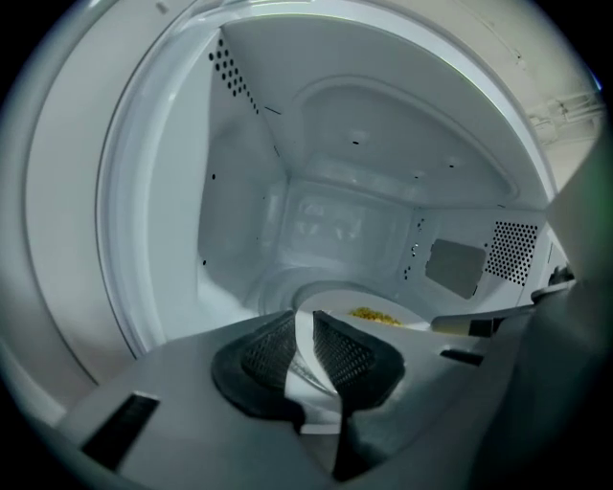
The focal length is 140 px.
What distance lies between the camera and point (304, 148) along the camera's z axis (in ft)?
0.50

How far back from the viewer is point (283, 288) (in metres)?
0.20

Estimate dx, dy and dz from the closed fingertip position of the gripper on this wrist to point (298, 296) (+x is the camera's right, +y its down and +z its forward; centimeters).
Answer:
(-1.8, 1.7, 7.5)

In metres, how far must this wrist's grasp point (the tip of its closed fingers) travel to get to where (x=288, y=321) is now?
0.03

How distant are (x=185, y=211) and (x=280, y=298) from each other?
0.15 meters

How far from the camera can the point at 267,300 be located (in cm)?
15.7

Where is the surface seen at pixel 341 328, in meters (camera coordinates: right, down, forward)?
(0.021, 0.050, 0.076)

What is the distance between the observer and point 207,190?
0.251 ft

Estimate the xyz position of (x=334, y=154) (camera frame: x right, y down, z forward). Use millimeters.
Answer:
(39, -118, 173)

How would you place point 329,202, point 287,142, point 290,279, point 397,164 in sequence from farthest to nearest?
point 329,202 → point 290,279 → point 397,164 → point 287,142

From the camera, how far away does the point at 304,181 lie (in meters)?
0.27

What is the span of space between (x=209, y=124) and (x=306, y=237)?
10.53 inches

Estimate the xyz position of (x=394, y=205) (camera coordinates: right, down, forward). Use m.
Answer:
(0.188, -0.081, 0.274)

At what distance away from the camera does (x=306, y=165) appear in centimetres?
21.0

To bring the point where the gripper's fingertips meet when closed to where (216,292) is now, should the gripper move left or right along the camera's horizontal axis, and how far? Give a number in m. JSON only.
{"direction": "left", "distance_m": 0.084}

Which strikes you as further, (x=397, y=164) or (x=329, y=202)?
(x=329, y=202)

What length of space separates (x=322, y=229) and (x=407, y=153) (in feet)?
0.67

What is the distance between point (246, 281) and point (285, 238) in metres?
0.15

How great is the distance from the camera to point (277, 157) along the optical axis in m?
0.17

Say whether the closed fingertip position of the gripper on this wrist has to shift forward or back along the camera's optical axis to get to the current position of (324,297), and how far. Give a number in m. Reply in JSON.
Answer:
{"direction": "forward", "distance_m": 0.030}

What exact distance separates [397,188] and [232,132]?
25.8cm

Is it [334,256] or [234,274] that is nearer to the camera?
[234,274]

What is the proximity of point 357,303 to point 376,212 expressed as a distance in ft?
0.70

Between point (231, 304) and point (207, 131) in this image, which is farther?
point (231, 304)

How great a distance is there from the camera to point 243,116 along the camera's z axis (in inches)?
2.64

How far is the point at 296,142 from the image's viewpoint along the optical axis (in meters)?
0.13

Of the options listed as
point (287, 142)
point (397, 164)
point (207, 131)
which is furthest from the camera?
point (397, 164)
